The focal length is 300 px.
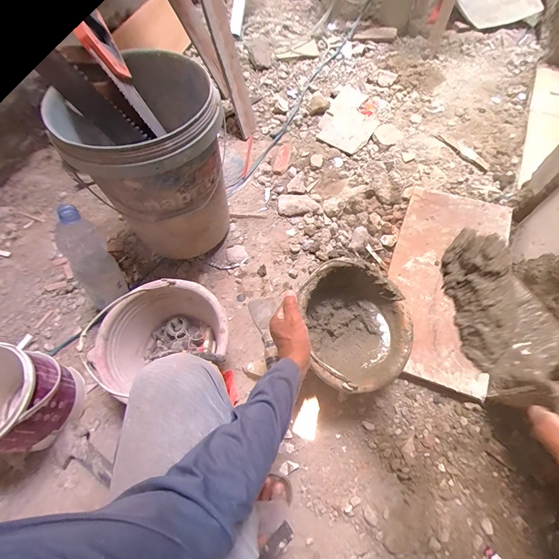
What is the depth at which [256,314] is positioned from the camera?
2.539 ft

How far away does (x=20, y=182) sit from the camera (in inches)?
39.04

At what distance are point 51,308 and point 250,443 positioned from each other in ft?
2.368

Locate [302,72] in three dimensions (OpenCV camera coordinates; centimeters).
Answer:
(9.3, -85.2, 122.3)

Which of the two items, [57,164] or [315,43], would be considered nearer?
[57,164]

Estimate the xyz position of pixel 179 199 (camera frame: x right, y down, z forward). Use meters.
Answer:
(-0.210, -0.170, 0.629)

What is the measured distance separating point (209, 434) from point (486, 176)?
108.7cm

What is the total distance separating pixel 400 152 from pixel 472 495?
938mm

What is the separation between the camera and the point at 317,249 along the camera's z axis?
0.852 m

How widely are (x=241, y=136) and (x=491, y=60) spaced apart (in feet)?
3.733

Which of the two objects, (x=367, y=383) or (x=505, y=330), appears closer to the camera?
(x=505, y=330)

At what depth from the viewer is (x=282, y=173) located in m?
0.982

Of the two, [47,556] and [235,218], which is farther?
[235,218]

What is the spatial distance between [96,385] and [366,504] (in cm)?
64.2

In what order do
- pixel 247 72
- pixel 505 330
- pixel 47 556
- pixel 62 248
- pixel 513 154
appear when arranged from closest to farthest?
pixel 47 556
pixel 505 330
pixel 62 248
pixel 513 154
pixel 247 72

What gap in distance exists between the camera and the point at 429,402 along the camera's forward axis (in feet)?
2.153

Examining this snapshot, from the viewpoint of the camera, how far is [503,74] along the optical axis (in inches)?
48.87

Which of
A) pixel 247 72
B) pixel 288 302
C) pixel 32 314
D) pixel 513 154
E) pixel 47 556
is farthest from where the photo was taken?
pixel 247 72

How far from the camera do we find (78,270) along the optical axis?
0.642 metres

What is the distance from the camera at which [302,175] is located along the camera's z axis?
3.225 ft

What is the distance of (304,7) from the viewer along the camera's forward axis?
1464mm

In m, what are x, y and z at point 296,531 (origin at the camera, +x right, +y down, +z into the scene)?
(0.033, 0.479, 0.566)

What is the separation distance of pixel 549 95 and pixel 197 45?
51.24 inches
